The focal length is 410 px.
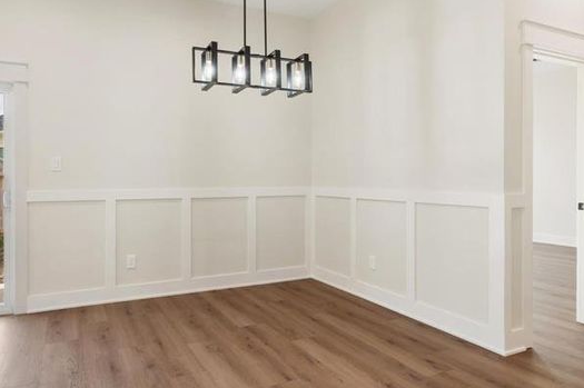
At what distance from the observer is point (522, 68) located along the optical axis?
3.01 meters

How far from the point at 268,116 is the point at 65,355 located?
310 centimetres

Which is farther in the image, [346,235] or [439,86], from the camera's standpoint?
[346,235]

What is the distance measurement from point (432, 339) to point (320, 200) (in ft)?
6.73

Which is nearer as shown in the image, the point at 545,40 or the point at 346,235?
the point at 545,40

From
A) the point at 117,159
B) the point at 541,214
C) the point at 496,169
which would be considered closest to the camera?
the point at 496,169

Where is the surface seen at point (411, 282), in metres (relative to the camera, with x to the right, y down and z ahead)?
(1.00, 0.76, 3.70)

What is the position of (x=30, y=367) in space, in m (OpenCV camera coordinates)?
(-1.71, 1.12, 2.53)

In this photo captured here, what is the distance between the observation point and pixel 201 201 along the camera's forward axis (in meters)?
4.33

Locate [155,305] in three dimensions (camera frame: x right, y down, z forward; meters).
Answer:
(-1.33, 1.06, 3.84)

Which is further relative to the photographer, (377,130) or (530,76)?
(377,130)

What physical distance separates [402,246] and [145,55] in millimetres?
3118

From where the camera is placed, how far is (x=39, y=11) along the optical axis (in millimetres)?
3429

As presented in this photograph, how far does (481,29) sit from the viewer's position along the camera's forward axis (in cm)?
304

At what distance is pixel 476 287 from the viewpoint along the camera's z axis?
319cm

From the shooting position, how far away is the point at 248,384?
246cm

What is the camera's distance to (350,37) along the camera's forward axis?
4318 millimetres

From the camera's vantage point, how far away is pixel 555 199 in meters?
7.75

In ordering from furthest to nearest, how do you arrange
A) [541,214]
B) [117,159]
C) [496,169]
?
[541,214]
[117,159]
[496,169]

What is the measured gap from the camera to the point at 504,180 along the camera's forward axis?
2959mm

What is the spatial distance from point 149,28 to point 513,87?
10.8 ft

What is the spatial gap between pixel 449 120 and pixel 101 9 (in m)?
3.36

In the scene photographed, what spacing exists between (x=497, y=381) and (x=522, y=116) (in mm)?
1772
